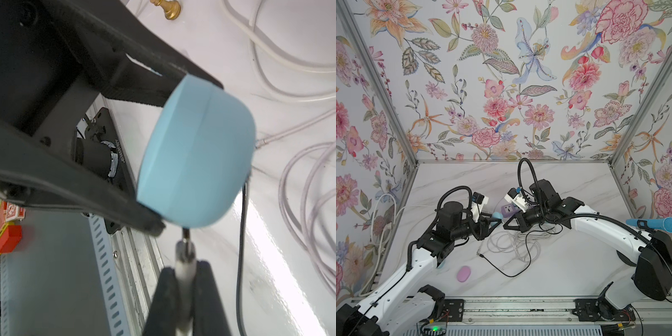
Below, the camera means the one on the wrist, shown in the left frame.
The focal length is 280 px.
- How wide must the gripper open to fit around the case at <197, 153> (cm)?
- 2.8 centimeters
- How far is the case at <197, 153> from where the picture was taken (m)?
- 0.072 meters
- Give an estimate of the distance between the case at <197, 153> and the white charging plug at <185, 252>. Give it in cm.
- 3.2 centimeters
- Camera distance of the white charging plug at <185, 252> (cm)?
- 8.6 centimeters
